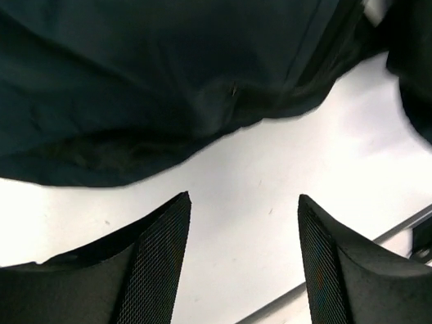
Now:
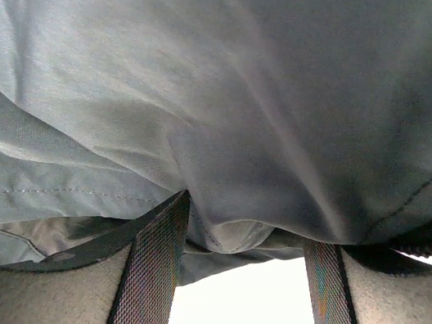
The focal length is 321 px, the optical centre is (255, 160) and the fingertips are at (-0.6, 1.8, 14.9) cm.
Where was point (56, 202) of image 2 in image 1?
[70, 123]
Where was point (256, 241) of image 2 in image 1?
[225, 119]
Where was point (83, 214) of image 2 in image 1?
[92, 131]
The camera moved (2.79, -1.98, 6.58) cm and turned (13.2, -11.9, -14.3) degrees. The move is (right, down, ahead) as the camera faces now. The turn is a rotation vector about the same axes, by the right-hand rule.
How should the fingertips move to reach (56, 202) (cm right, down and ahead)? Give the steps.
Same point in image 1: (70, 123)
Lens distortion: small
With the camera's turn undone = (70, 123) rotated by (-13.2, 11.9, 14.3) degrees = (156, 164)
Parallax in x = 156 - 56 = 100 px
Pixels from centre = 156 - 255 = -99 px
Depth = (focal length * move right - pixels from centre * move ahead) / parallax = (321 * 2.79 - (-99) * 6.58) / 100 = (895.59 - (-651.42)) / 100 = 1547.01 / 100 = 15.5 cm
Right of the camera = (x - centre x) * depth / focal length = (56 - 255) * 15.5 / 321 = -9.6 cm
Down from the camera = (y - centre y) * depth / focal length = (202 - 160) * 15.5 / 321 = 2.0 cm
From the fingertips = (right, down, depth) - fingertips = (-9.6, 2.0, 15.5) - (-0.6, 1.8, 14.9) = (-9.0, 0.2, 0.6) cm
If I closed now, would that point be between the fingertips? no
